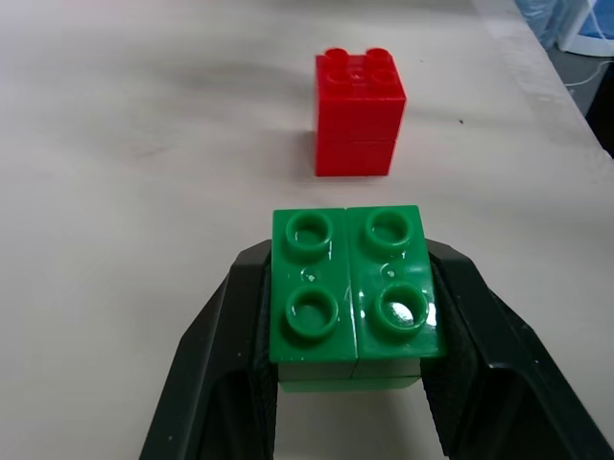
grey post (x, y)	No grey post in this image
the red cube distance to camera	132 millimeters
